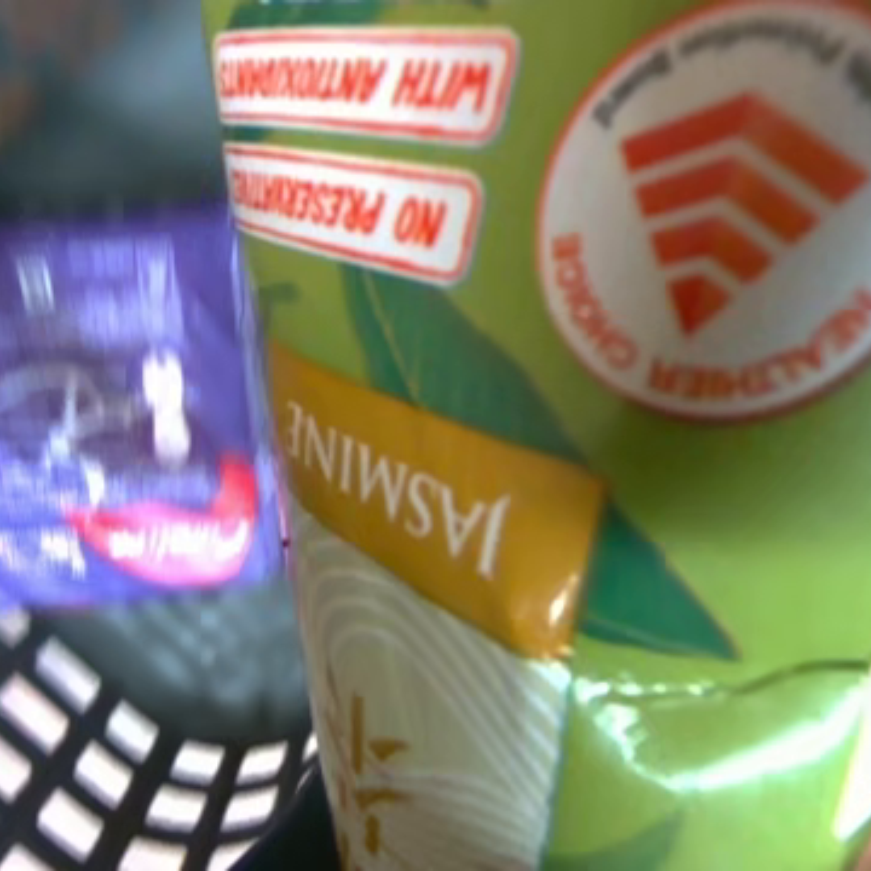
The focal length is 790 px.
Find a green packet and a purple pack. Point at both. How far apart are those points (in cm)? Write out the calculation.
Green packet: pixel (695, 255), depth: about 5.1 cm
Purple pack: pixel (39, 342), depth: about 23.1 cm
Offset across the image: about 15.3 cm
Depth offset = 23.1 - 5.1 = 18.0 cm
Total distance = sqrt(offset across the image^2 + depth offset^2) = sqrt(15.3^2 + 18.0^2) = 23.6 cm
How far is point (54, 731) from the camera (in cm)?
27.1
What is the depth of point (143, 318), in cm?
23.2
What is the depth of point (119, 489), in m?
0.240
